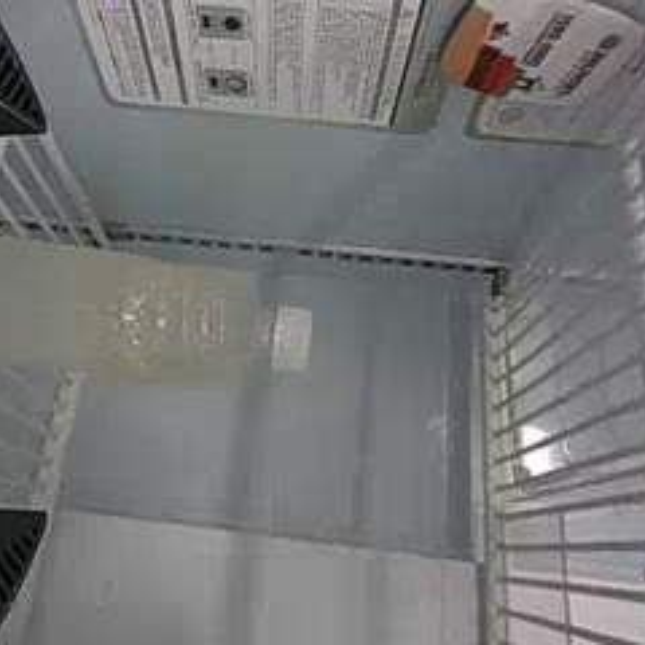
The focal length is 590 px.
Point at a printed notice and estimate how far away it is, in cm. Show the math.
Location: (267, 63)
Opposite edges: (98, 63), (409, 63)
Span in the image = 409 - 98 = 311 px
True span ≈ 14.1 cm
Distance = focal length * true span / span in the image = 590 * 14.1 / 311 = 26.7 cm
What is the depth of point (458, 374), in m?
0.410
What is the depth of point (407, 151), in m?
0.300
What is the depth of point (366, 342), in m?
0.418
